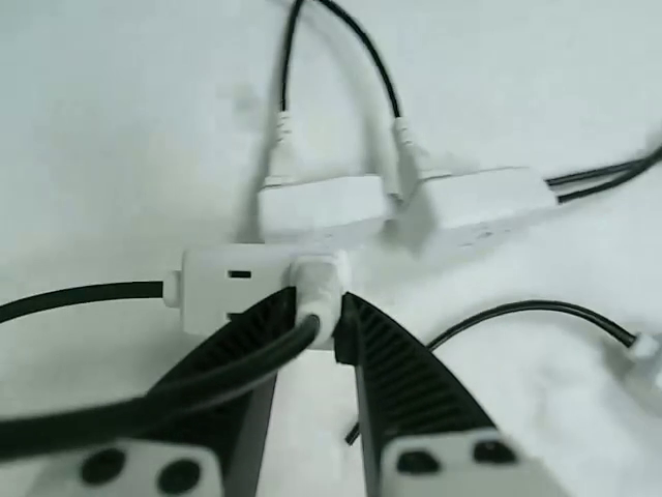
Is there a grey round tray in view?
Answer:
No.
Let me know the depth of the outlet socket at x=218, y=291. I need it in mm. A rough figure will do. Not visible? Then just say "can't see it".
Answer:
144
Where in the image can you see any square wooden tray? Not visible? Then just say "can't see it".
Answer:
can't see it
